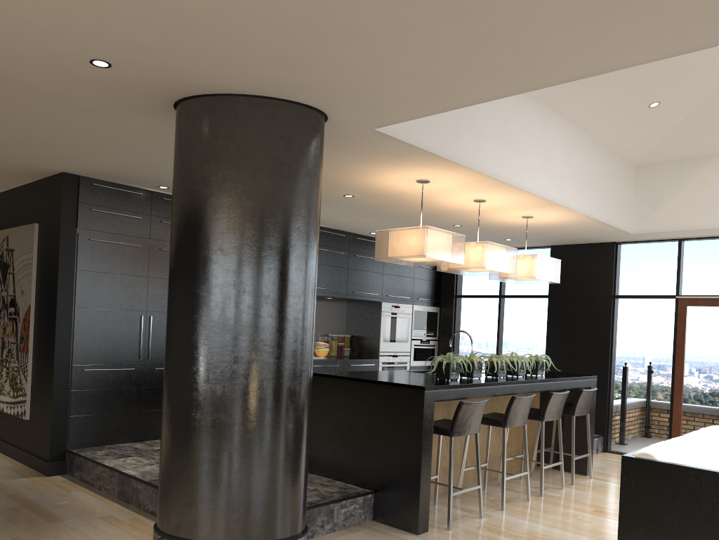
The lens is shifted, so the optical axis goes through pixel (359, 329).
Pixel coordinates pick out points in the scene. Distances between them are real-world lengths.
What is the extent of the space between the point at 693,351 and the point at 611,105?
326 cm

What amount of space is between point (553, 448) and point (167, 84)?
536 centimetres

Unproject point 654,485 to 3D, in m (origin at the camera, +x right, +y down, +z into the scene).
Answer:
(1.79, 0.94, 3.75)

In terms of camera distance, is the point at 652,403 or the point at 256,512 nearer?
the point at 256,512

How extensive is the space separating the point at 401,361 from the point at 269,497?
579cm

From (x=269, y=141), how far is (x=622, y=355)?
614cm

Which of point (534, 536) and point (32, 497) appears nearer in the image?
point (534, 536)

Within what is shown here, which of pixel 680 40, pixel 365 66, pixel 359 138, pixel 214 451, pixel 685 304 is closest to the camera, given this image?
pixel 680 40

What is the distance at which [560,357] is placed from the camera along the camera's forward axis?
334 inches

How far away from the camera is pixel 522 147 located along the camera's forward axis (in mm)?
5374

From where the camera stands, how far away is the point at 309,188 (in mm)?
3626

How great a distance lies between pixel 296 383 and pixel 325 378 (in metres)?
1.53

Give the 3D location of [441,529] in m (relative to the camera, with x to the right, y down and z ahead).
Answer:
(0.61, 1.48, 4.60)

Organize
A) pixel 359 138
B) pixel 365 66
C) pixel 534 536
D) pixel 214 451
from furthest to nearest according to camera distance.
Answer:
1. pixel 534 536
2. pixel 359 138
3. pixel 214 451
4. pixel 365 66

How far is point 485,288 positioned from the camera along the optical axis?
9.43 m

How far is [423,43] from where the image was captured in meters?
2.74

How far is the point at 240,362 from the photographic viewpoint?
137 inches

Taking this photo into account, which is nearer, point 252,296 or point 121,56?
point 121,56

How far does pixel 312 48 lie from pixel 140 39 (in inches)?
31.2

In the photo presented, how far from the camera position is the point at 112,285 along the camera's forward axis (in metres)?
5.91

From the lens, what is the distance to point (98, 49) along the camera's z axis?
2.97 m

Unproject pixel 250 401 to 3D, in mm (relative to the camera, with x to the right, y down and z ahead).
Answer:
(-615, 403, 3491)

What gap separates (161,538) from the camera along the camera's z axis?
11.8 ft
